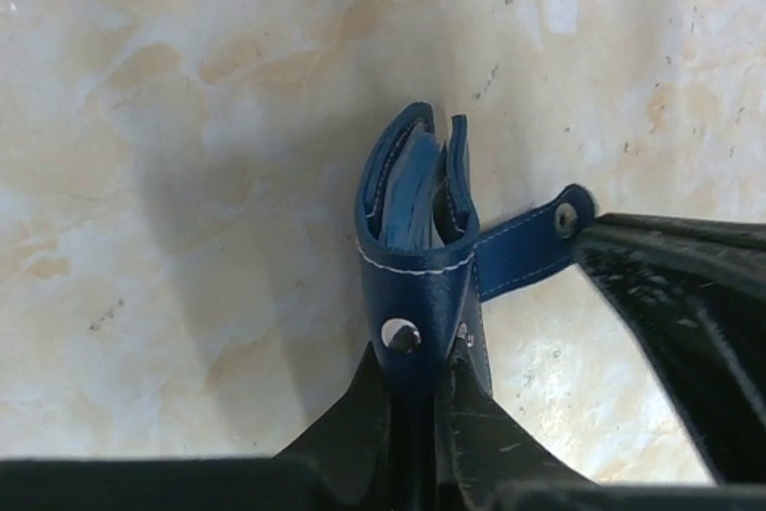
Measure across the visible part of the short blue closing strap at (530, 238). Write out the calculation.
Actual span ≈ 1.9 cm
Opposite edges: (518, 215), (550, 274)
Span in the image = √((550 - 518)² + (274 - 215)²) = 67 px
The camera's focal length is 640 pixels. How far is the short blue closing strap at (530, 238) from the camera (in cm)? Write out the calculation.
Depth = focal length · actual span / span in the image = 640 · 1.9 / 67 = 18.1 cm
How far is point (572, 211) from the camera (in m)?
0.17
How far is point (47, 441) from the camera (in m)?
0.14
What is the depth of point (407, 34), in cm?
15.5
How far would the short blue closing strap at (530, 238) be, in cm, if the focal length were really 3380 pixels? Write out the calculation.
Depth = focal length · actual span / span in the image = 3380 · 1.9 / 67 = 95.9 cm
